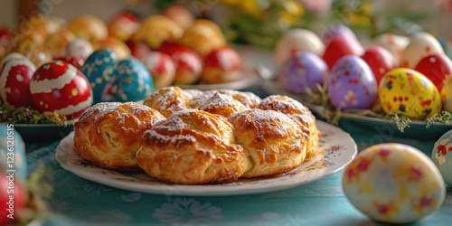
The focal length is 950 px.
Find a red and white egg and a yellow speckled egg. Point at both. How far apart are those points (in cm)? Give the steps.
Red and white egg: pixel (61, 89), depth ≈ 86.5 cm
Yellow speckled egg: pixel (409, 94), depth ≈ 89.3 cm
Gap in the image plane ≈ 32.3 cm
Depth gap = 89.3 - 86.5 = 2.8 cm
Straight-line distance = √(gap in the image plane² + depth gap²) = √(32.3² + 2.8²) = 32.4 cm
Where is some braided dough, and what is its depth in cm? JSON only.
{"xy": [199, 136], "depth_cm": 72.0}
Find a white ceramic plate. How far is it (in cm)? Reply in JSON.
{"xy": [307, 173], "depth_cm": 75.4}
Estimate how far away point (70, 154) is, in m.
0.79
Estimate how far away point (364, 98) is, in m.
0.94
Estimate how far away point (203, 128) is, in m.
0.73
